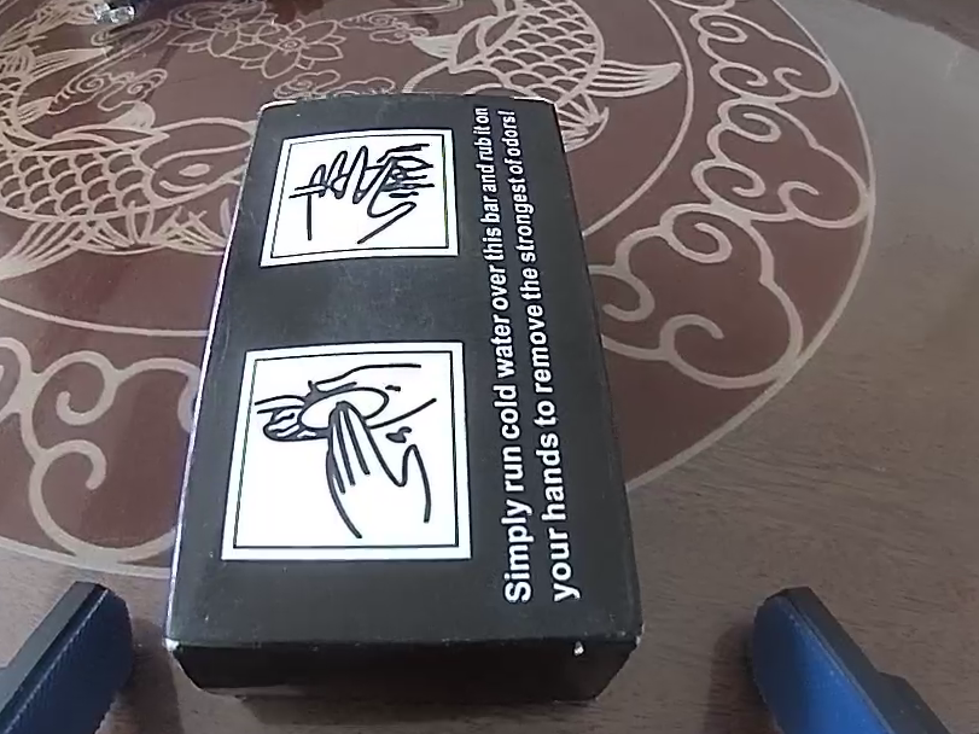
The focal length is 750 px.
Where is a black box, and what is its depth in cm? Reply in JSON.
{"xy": [406, 510], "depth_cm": 8.7}
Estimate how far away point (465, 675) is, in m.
0.087
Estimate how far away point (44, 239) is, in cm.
15.9
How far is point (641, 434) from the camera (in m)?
0.130
